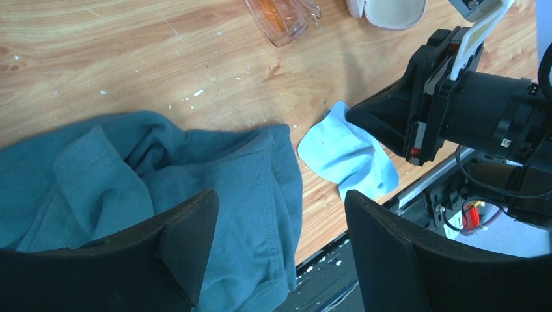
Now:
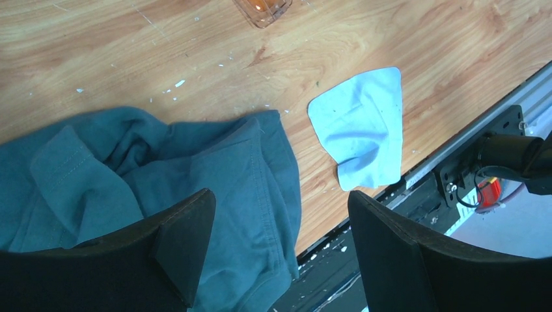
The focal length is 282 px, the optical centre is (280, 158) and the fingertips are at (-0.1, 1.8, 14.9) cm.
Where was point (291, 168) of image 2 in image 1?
[296, 180]
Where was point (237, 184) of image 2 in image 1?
[247, 194]
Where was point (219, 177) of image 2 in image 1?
[231, 185]
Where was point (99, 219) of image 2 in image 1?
[115, 219]
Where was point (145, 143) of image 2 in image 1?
[162, 148]
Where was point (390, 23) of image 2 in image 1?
[393, 51]
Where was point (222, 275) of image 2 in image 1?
[223, 283]
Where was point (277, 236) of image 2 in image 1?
[279, 246]
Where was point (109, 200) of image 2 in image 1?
[127, 201]
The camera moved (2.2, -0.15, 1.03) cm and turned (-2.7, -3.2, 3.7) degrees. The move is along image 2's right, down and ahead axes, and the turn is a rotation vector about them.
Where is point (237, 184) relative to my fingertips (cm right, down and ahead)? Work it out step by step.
In image 1: (247, 194)
Lens distortion: small
Corrected for the turn = (247, 194) rotated by (2.7, 3.2, -3.7) degrees = (265, 182)
Disparity in x = 265 - 237 = 28 px
Pixels from centre = 265 - 280 = -15 px
Depth = (focal length · move right - pixels from centre · move ahead) / disparity = (282 · 2.2 - (-15) · 1.03) / 28 = (620.4 - (-15.45)) / 28 = 635.85 / 28 = 22.7 cm
Right of the camera = (x - centre x) · depth / focal length = (237 - 280) · 22.7 / 282 = -3.5 cm
Down from the camera = (y - centre y) · depth / focal length = (184 - 158) · 22.7 / 282 = 2.1 cm
From the fingertips = (right, down, depth) - fingertips = (-3.5, 2.1, 22.7) - (-0.1, 1.8, 14.9) = (-3.4, 0.3, 7.8) cm
Is that point where the fingertips would close? no
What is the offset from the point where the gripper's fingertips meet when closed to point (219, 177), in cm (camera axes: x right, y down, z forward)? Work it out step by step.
In image 1: (231, 185)
Lens distortion: small
Corrected for the turn = (231, 185) rotated by (2.7, 3.2, -3.7) degrees = (249, 174)
Disparity in x = 249 - 219 = 30 px
Pixels from centre = 249 - 280 = -31 px
Depth = (focal length · move right - pixels from centre · move ahead) / disparity = (282 · 2.2 - (-31) · 1.03) / 30 = (620.4 - (-31.93)) / 30 = 652.33 / 30 = 21.7 cm
Right of the camera = (x - centre x) · depth / focal length = (219 - 280) · 21.7 / 282 = -4.7 cm
Down from the camera = (y - centre y) · depth / focal length = (177 - 158) · 21.7 / 282 = 1.5 cm
From the fingertips = (right, down, depth) - fingertips = (-4.7, 1.5, 21.7) - (-0.1, 1.8, 14.9) = (-4.6, -0.3, 6.8) cm
Is that point where the fingertips would close? no
